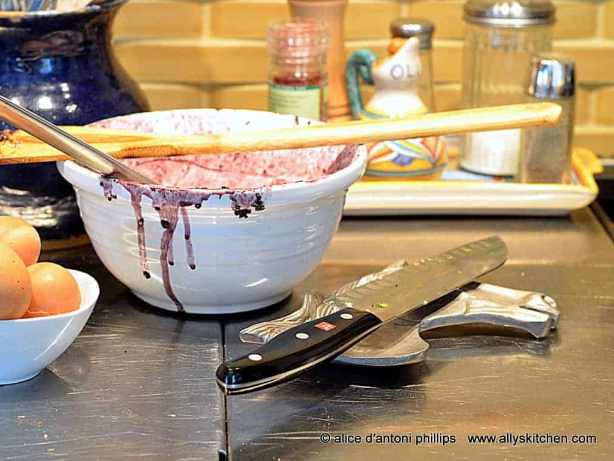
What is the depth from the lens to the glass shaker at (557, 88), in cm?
152.7
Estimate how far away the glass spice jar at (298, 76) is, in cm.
152.6
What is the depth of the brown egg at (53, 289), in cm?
122.6
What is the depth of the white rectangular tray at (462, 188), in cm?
150.0
